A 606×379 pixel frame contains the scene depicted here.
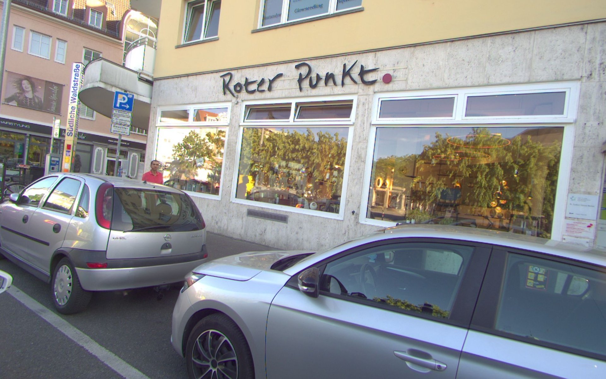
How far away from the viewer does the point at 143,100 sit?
1008 centimetres

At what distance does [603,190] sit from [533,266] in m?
4.37

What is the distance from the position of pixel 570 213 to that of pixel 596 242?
1.64 feet

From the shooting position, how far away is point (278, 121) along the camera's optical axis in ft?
25.1

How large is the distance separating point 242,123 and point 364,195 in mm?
3829

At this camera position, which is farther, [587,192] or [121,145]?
[121,145]

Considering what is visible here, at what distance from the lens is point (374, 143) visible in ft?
20.9

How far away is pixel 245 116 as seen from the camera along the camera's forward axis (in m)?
8.22

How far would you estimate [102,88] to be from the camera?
908 centimetres

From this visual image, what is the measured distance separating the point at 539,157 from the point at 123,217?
1032 cm

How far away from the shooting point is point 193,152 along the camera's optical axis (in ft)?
37.5

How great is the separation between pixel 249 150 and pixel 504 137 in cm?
597

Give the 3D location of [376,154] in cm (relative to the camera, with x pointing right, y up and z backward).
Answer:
(155, 90, -669)

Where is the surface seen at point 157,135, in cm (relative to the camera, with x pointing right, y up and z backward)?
(-471, 192, -1002)

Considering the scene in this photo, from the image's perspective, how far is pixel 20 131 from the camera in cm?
2122

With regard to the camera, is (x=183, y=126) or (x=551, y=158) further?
(x=183, y=126)

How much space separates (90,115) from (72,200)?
25.3 meters

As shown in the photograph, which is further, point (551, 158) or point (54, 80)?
point (54, 80)

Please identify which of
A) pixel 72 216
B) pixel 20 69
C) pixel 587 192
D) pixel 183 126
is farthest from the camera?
pixel 20 69

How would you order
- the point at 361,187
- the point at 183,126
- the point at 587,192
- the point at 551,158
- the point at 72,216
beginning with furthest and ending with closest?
the point at 183,126, the point at 551,158, the point at 361,187, the point at 587,192, the point at 72,216

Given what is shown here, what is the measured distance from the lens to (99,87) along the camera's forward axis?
29.6 feet

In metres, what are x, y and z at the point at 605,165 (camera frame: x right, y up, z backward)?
(4.39, 0.45, -4.53)

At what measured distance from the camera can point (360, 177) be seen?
21.1 ft
